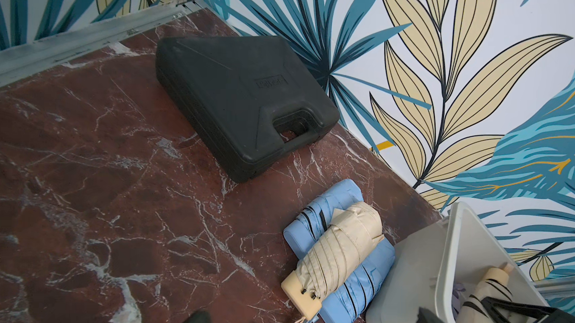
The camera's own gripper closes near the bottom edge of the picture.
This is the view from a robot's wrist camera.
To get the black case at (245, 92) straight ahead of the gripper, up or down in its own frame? Up.
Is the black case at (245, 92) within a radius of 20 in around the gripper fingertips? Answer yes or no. Yes.
